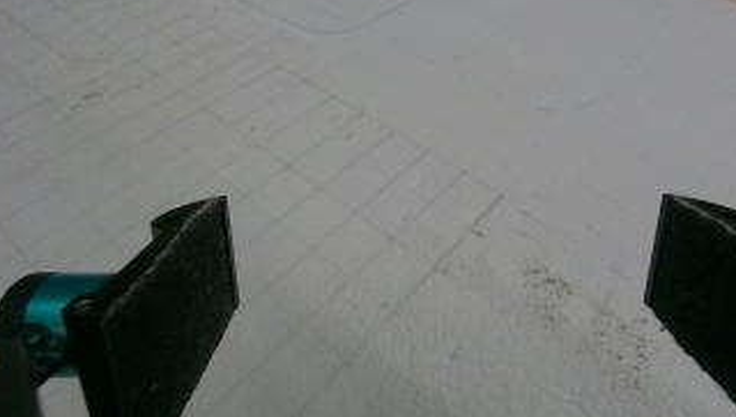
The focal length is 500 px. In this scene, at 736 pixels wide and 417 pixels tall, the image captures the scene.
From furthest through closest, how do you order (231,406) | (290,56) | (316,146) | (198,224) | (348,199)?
(290,56) > (316,146) > (348,199) > (231,406) > (198,224)

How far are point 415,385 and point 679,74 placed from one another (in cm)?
23.2

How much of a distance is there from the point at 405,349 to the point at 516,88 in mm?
156

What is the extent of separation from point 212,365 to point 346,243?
6.2cm

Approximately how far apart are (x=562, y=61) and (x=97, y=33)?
259 mm

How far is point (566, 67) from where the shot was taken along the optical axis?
0.27 meters

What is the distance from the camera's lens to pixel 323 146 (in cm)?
22.4

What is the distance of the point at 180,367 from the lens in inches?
3.06

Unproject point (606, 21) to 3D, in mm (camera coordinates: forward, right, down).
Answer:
(302, 148, -116)

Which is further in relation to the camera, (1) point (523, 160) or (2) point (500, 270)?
(1) point (523, 160)

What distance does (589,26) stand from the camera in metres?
0.30

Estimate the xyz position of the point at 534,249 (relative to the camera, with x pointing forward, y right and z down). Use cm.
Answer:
(18.8, 6.4, 1.6)

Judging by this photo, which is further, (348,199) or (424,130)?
(424,130)

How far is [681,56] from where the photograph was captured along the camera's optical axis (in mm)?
278

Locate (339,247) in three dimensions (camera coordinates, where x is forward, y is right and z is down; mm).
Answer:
(188, -11, 15)

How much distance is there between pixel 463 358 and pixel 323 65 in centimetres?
17.1

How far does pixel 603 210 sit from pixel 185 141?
182mm

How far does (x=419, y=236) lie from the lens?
0.19m

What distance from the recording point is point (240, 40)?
11.04 inches

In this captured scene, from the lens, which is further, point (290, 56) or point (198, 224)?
point (290, 56)

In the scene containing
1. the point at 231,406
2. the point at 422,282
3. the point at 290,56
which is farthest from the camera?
the point at 290,56

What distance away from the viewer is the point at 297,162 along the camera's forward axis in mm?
217

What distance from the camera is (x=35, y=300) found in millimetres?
74
